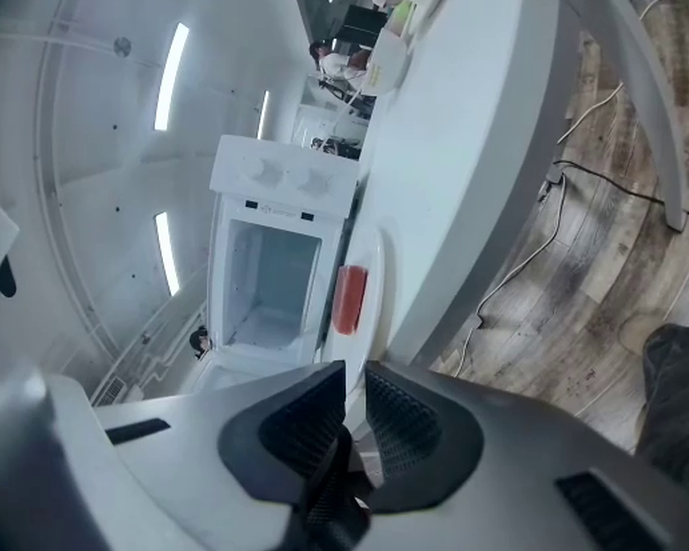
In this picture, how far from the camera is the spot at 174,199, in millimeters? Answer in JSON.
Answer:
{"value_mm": 3006}
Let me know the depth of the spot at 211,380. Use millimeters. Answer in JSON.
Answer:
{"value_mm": 328}
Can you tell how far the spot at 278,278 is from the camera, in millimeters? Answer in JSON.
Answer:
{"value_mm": 630}
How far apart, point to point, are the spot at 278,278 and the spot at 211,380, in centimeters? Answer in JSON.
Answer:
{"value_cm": 36.2}
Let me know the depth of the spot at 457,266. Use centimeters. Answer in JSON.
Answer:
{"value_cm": 8.2}
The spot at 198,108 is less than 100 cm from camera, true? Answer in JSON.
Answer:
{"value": false}
